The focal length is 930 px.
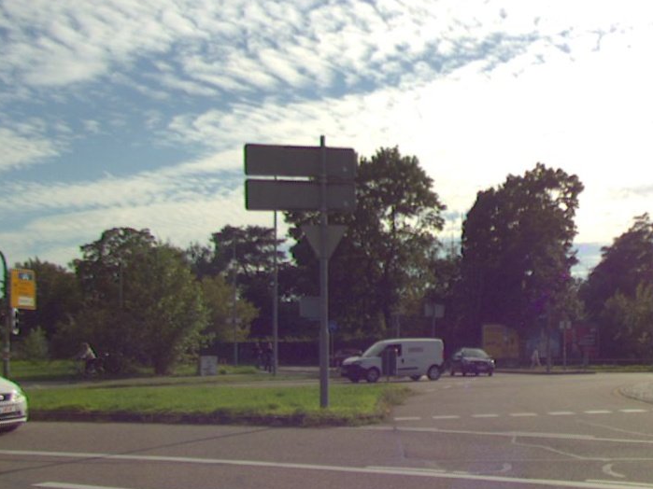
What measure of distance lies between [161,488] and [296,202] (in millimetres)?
8298

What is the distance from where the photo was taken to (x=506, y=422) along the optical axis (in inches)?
634

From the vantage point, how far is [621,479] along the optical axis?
9342 mm

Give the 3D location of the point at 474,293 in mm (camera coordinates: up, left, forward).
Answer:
(-3585, -11364, 71066)

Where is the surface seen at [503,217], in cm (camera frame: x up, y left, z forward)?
(210, -1400, 7311)

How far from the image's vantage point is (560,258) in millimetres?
73523

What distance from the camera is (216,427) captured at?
1688 cm

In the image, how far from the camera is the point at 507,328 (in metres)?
71.1

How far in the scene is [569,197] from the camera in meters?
70.6

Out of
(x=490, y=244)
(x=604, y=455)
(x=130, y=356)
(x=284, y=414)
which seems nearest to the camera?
(x=604, y=455)

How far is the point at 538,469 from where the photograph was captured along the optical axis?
1019 centimetres

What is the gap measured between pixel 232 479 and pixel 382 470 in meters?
1.67

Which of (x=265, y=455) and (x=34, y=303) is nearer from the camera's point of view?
(x=265, y=455)

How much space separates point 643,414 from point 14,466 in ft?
35.6

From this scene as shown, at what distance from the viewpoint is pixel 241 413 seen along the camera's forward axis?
677 inches

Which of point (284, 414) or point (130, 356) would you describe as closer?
point (284, 414)

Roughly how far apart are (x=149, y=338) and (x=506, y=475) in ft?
136

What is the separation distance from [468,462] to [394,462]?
3.09 ft

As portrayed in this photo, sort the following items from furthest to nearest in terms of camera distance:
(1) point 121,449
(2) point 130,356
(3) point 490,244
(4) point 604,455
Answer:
(3) point 490,244, (2) point 130,356, (1) point 121,449, (4) point 604,455

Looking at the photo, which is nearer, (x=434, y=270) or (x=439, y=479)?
(x=439, y=479)

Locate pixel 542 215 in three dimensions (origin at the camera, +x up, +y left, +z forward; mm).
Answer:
(2409, -17322, 73546)

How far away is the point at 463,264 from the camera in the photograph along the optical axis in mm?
76940

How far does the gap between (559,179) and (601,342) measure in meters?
14.8
